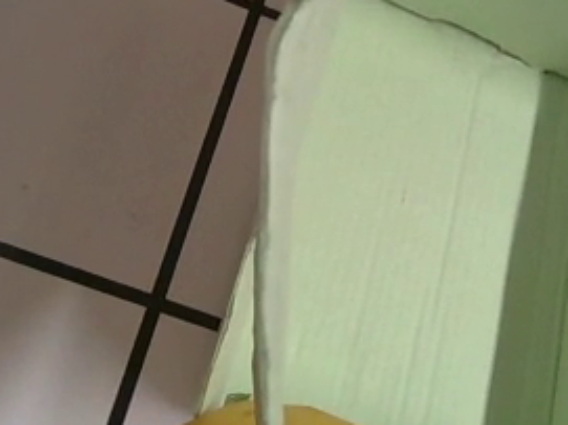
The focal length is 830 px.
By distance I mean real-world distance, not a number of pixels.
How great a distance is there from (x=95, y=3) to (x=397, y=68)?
0.10 m

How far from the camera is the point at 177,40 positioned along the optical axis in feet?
0.82

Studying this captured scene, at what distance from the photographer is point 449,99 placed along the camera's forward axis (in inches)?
10.53

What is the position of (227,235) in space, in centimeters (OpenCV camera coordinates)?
(-1.6, 0.6, 23.5)

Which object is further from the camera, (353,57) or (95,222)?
(353,57)

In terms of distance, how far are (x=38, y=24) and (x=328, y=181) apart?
0.10 m

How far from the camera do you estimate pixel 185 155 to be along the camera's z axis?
0.784ft

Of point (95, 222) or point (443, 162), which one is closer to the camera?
point (95, 222)

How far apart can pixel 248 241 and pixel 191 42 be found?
0.06 meters

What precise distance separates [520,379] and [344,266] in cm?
6.1

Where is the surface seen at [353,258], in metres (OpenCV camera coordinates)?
(0.020, 0.013, 0.242)

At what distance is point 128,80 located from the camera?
0.790 feet

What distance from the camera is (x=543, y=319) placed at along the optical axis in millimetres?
254

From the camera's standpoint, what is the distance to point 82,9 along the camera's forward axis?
0.798 feet

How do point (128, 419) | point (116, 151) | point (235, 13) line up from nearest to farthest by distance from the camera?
point (128, 419) → point (116, 151) → point (235, 13)

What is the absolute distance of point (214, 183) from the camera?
239mm

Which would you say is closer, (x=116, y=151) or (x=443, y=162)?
(x=116, y=151)

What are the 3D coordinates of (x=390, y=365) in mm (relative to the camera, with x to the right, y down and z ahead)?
(30, 42, 236)

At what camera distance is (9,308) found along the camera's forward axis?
0.21 m

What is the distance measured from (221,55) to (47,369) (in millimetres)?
105

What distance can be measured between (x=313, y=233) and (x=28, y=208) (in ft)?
0.26

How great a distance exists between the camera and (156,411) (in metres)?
0.22

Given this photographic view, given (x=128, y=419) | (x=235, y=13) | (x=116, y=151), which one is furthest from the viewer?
(x=235, y=13)
